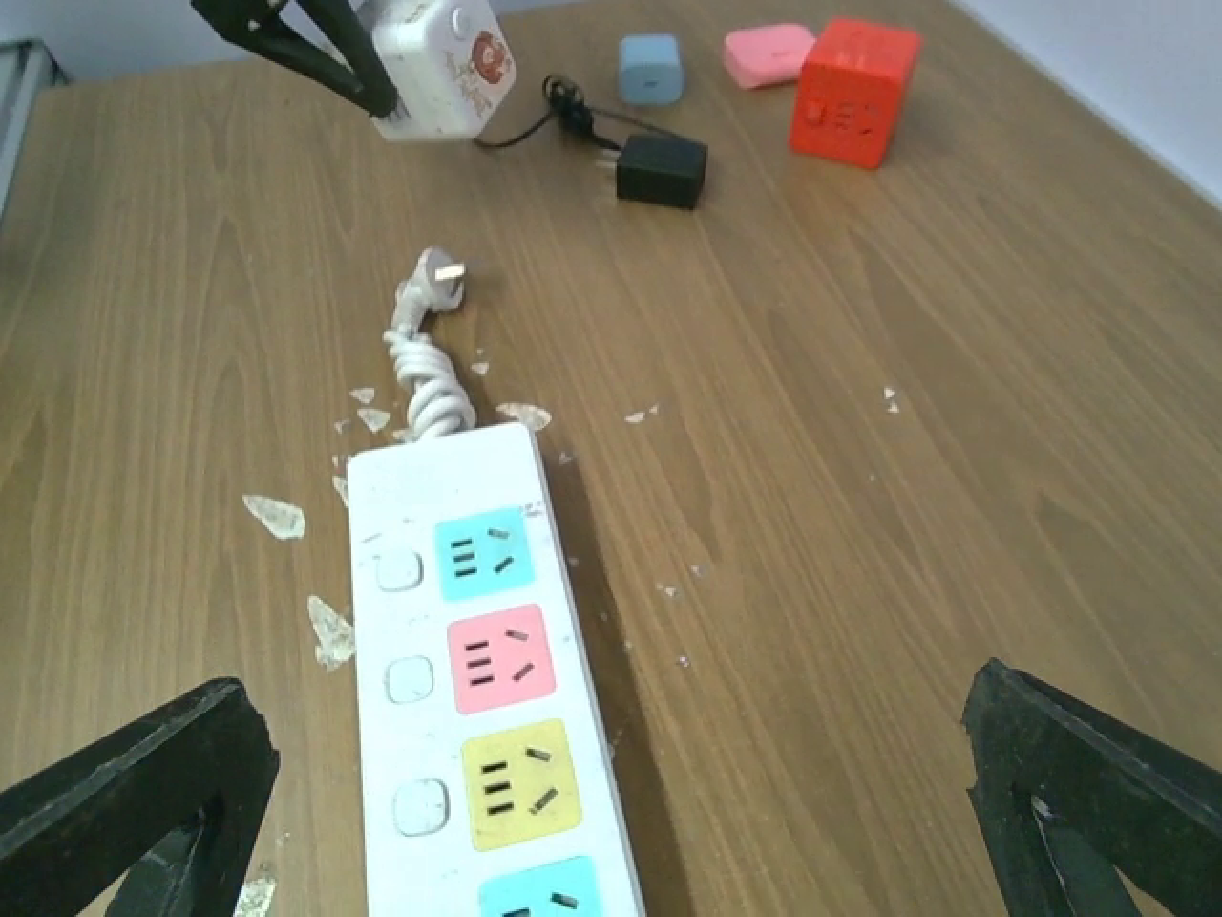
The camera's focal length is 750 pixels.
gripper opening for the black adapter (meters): 0.051
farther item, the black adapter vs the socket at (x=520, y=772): black adapter
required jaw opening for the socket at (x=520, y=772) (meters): 0.033
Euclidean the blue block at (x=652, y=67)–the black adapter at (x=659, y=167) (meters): 0.115
